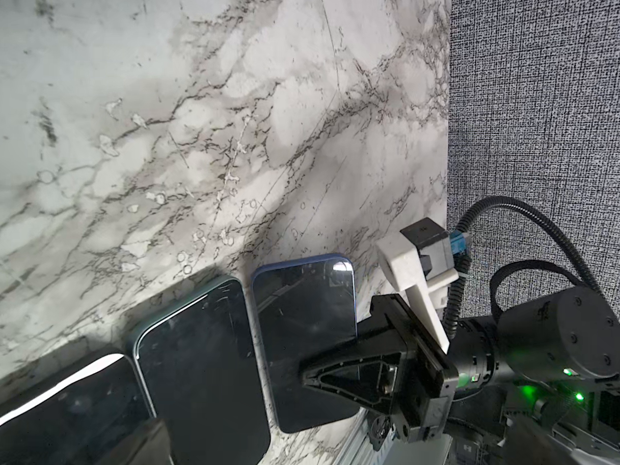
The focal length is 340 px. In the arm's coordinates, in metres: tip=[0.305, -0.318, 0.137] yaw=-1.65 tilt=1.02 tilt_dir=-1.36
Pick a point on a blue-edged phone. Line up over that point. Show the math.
Blue-edged phone: pixel (302, 291)
Spot straight below the gripper: (100, 324)
Gap right in the image ≈ 0.111 m
Gap up in the image ≈ -0.011 m, after correcting for the viewing angle (in raw pixels, the point is above the landing spot)
Image right, in the arm's axes = (cos(yaw), sin(yaw)) = (cos(-1.65), sin(-1.65)) = (-0.079, -0.997)
Image up, in the arm's axes = (-sin(yaw), cos(yaw)) = (0.997, -0.079)
Move = gap right · image right + gap up · image up = 0.111 · (-0.079, -0.997) + (-0.011) · (0.997, -0.079) = (-0.020, -0.110) m
Target = tip + move = (0.305, -0.318) + (-0.020, -0.110) = (0.285, -0.428) m
Length of the move = √((-0.020)² + (-0.110)²) = 0.112 m
Lined up already (within 0.02 m)? 0.112 ≥ 0.02, so no
